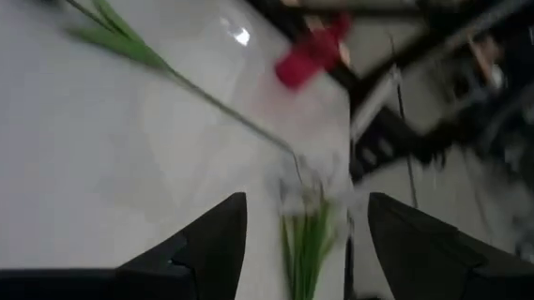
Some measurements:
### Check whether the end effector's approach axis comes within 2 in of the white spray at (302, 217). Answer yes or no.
no

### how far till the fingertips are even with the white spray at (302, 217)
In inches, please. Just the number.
8.3

